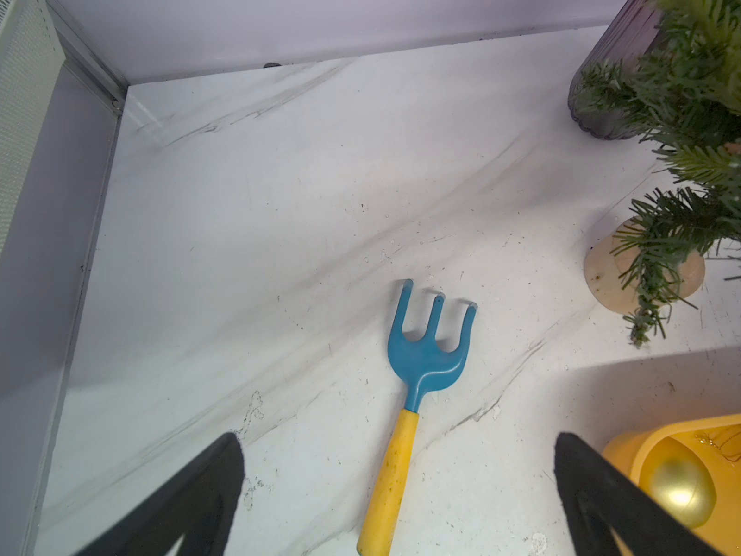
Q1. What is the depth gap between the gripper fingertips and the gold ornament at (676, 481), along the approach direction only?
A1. Approximately 0.072 m

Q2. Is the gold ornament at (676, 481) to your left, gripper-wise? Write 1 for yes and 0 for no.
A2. 0

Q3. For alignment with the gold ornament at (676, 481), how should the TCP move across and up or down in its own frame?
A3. 0.194 m right; 0.135 m down

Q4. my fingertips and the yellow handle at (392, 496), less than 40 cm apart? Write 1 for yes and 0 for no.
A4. 1

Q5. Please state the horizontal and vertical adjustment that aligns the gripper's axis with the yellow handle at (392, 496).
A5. 0.008 m left; 0.167 m down

